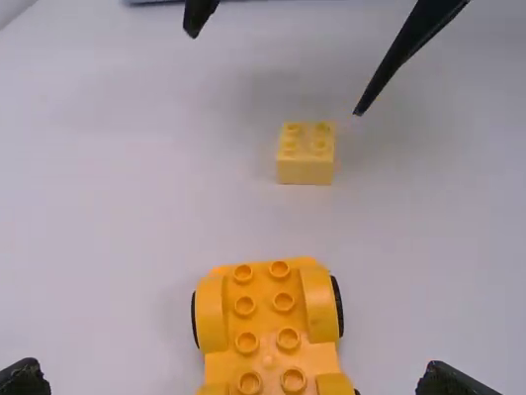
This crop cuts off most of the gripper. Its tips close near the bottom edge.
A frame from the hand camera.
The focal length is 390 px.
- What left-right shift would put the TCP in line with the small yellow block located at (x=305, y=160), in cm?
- Right 4.2 centimeters
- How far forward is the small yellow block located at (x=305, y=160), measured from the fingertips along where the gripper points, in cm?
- 14.3 centimeters
